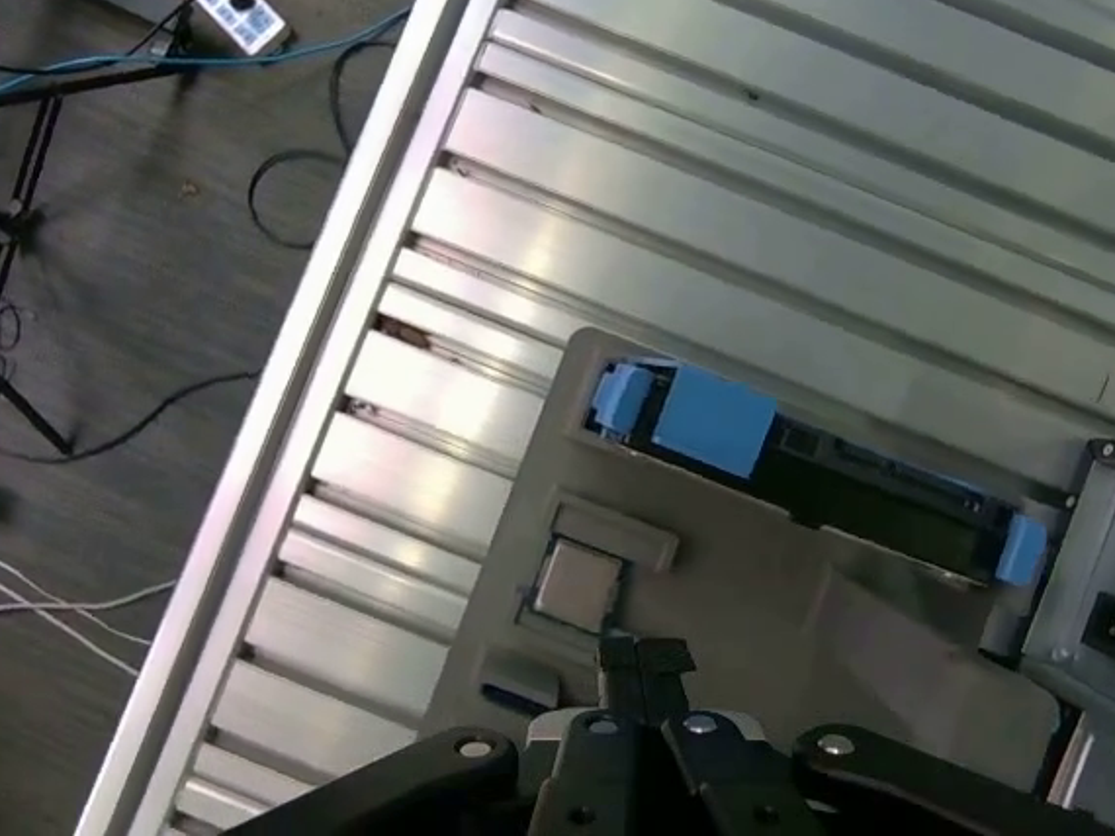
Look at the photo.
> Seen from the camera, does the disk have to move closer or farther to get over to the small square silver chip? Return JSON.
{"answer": "farther"}
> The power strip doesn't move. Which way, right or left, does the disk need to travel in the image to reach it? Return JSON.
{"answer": "left"}
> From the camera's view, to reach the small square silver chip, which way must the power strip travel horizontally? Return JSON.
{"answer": "right"}
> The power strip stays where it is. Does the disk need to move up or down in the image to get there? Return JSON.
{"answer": "up"}
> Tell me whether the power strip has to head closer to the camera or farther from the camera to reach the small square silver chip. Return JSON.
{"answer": "closer"}
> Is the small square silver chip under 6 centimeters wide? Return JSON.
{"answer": true}
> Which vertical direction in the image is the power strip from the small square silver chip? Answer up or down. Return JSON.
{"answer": "up"}
